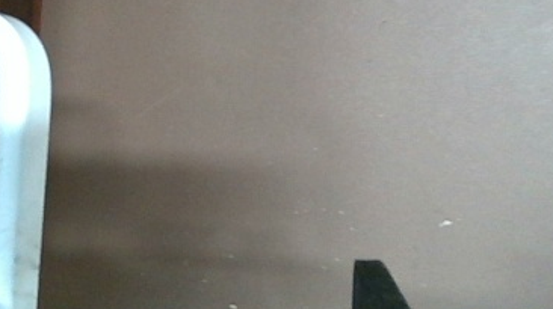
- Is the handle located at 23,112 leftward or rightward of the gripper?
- Left
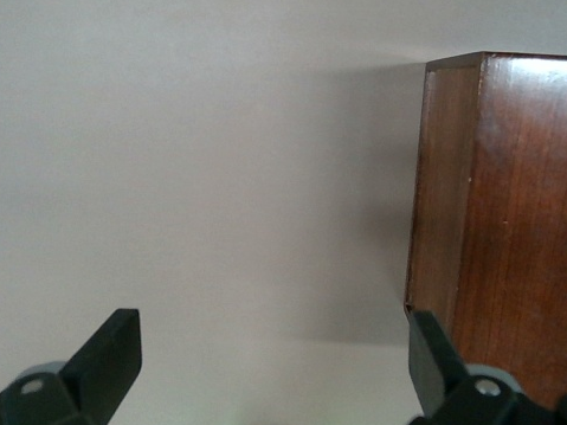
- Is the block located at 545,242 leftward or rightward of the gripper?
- Right
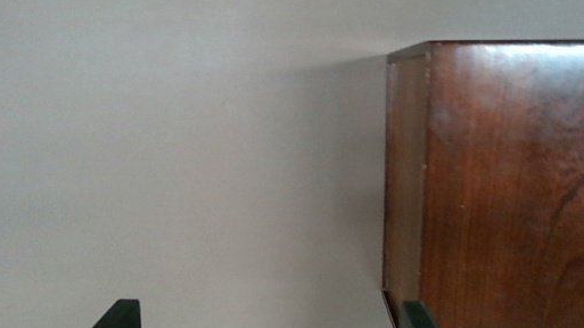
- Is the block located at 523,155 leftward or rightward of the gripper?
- Right
